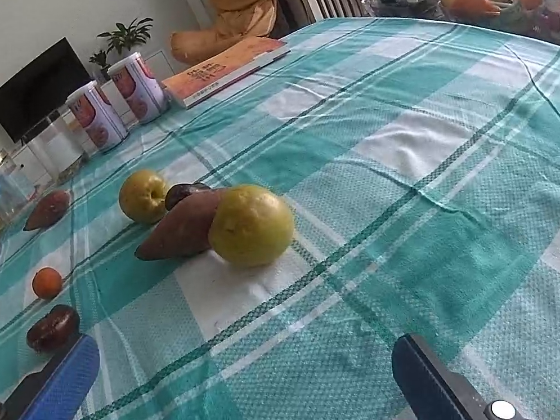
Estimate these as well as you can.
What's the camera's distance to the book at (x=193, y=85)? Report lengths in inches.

20.9 inches

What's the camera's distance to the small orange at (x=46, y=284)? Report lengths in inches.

11.6 inches

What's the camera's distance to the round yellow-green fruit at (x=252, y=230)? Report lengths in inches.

7.7 inches

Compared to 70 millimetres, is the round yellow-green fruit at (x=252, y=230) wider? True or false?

false

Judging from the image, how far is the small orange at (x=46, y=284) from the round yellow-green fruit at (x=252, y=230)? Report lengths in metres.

0.227 metres

